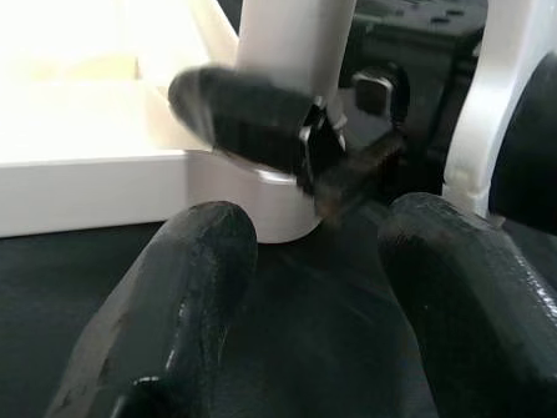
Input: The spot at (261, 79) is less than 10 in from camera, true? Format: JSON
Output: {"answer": true}
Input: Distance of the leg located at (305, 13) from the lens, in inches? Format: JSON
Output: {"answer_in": 5.4}
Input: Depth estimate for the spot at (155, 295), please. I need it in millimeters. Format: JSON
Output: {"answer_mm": 64}
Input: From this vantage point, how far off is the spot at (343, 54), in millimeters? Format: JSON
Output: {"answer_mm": 151}
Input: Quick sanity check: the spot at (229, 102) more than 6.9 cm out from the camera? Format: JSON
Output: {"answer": true}
